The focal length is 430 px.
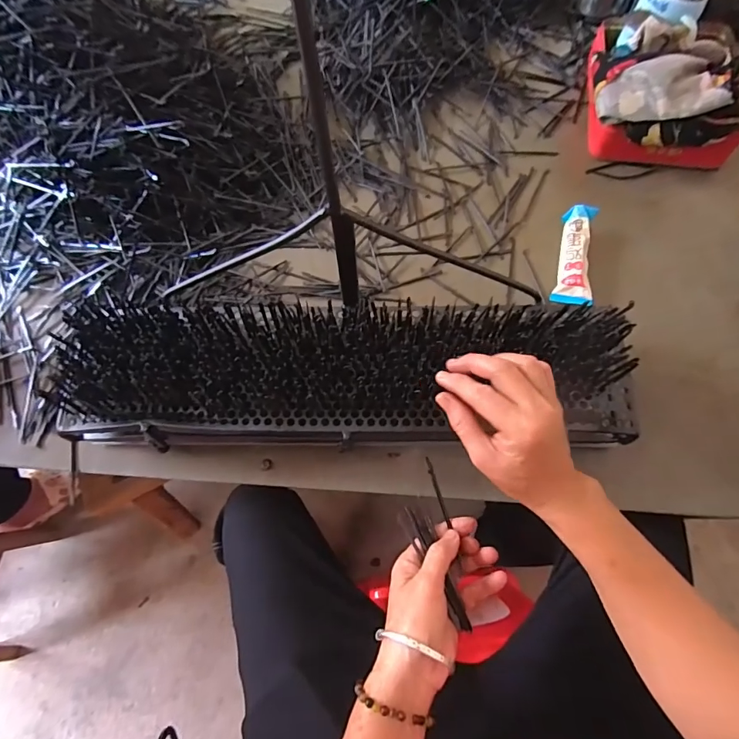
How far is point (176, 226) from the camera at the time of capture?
60.3 centimetres

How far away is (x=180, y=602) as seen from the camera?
97.0 cm

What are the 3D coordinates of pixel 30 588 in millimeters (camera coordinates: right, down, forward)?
(-798, 517, 1012)

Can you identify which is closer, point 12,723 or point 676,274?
point 676,274

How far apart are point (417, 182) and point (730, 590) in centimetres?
113.0

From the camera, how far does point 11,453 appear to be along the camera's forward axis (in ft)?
1.76

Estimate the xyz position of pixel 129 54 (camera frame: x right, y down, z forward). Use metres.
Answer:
(-0.310, -0.406, 0.554)

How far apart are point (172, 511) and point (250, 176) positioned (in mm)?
661

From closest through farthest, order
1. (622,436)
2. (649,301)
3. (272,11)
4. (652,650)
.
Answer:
(652,650) < (622,436) < (649,301) < (272,11)

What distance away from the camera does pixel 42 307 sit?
1.952ft

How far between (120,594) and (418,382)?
95.1cm

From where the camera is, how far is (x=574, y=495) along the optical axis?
314 millimetres

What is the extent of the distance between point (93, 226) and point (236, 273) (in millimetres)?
218

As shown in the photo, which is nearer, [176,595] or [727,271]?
[727,271]

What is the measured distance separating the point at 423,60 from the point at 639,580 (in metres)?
0.75

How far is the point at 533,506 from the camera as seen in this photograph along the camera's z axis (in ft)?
1.11

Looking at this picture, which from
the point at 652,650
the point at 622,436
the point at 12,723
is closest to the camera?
the point at 652,650

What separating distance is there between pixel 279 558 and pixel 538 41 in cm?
93.8

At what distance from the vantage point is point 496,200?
0.62 meters

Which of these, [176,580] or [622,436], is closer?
[622,436]

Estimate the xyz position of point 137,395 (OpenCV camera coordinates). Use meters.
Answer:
(-0.255, 0.028, 0.472)

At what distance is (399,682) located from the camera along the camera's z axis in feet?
1.04

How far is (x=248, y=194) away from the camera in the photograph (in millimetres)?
626
